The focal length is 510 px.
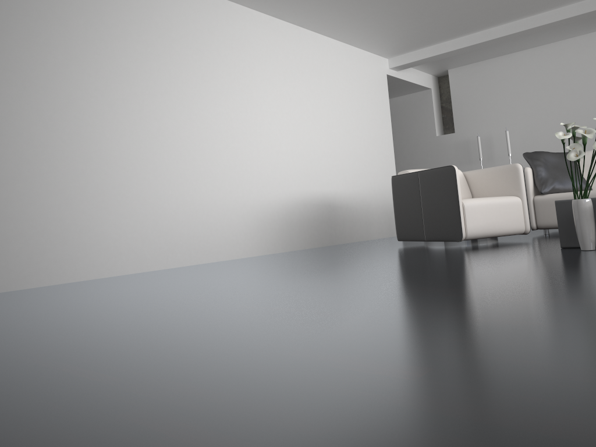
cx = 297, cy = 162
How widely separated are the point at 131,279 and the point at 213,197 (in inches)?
50.0

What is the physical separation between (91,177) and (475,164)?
5.84 meters

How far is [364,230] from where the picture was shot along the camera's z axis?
20.7 ft

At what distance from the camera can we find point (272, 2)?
5.16 metres

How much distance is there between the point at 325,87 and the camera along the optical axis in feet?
20.0

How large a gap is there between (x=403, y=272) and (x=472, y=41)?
4.68 m

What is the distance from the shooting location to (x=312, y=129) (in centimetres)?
578

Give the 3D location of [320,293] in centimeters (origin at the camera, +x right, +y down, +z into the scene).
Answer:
(9, 55, 216)

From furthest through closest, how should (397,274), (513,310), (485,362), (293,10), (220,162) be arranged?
(293,10)
(220,162)
(397,274)
(513,310)
(485,362)

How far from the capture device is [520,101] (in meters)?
7.39

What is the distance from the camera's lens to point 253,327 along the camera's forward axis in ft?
5.08

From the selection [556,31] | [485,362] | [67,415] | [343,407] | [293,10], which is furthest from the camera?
[556,31]

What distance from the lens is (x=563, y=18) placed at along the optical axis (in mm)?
5842

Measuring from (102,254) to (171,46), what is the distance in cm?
184

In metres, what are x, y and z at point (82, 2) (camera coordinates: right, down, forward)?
(-1.62, -1.20, 3.86)

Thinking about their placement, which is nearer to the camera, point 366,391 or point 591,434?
point 591,434

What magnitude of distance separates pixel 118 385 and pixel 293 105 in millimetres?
4668

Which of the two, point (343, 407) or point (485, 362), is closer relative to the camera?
point (343, 407)

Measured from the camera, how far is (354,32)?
6181 millimetres

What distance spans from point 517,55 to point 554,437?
759 centimetres

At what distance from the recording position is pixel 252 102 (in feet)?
16.8

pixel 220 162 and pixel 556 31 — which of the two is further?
pixel 556 31

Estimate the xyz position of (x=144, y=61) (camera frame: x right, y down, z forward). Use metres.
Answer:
(-1.26, -0.82, 4.20)
